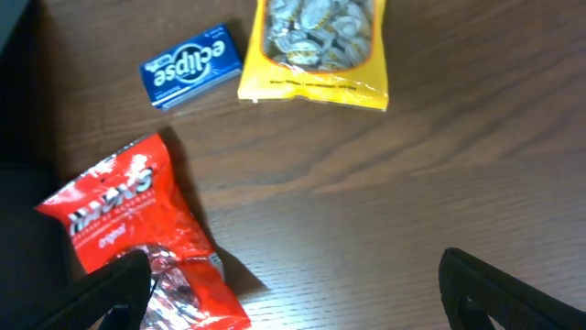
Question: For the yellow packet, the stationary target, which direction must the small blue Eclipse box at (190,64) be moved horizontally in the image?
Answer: Right.

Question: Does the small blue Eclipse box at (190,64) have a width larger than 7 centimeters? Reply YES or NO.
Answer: NO.

